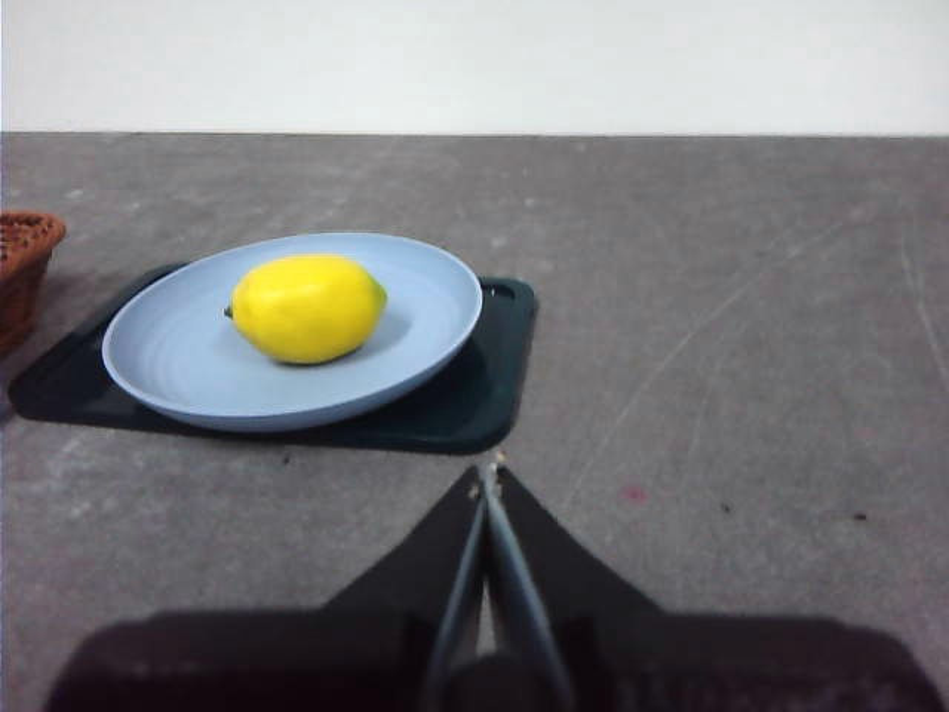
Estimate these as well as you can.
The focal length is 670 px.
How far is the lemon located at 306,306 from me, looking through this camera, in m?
~0.331 m
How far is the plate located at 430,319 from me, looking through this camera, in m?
~0.389 m
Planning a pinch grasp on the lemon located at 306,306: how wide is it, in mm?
~75 mm
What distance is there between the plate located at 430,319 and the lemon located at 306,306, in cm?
~8.1 cm
